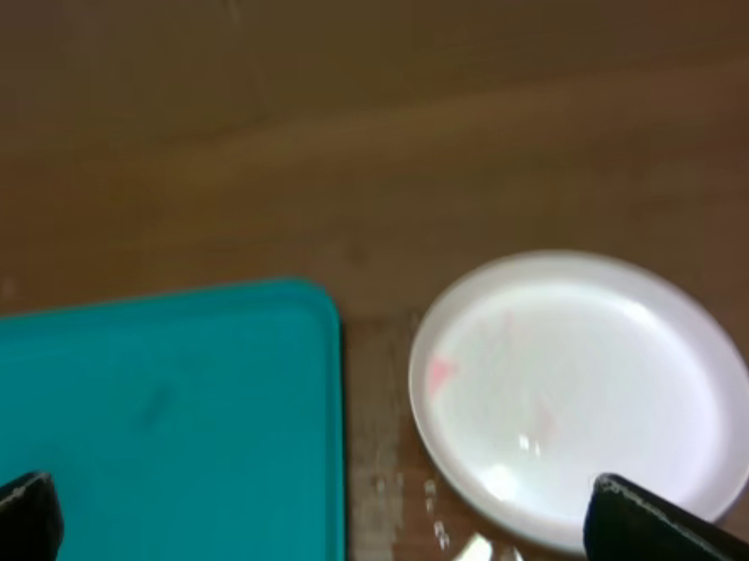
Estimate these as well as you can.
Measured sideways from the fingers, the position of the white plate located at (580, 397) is 6.2 inches to the right.
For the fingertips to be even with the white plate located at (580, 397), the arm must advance 8.3 inches.
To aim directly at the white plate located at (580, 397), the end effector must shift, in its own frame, down.
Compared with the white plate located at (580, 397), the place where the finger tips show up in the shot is lower.
